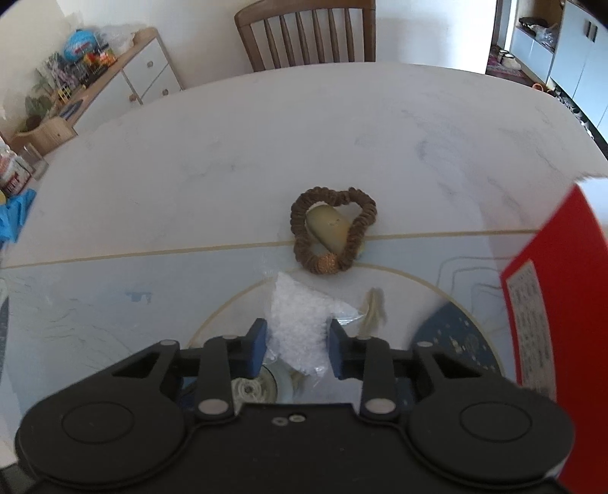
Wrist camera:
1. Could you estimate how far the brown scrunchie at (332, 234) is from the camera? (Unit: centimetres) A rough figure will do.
20 centimetres
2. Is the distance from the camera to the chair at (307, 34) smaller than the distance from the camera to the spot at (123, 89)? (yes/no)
No
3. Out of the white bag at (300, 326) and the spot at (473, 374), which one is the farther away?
The white bag at (300, 326)
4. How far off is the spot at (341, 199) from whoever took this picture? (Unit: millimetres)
206 millimetres
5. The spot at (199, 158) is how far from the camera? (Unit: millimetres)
289 millimetres
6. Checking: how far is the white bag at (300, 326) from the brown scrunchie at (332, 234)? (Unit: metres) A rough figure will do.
0.08 metres
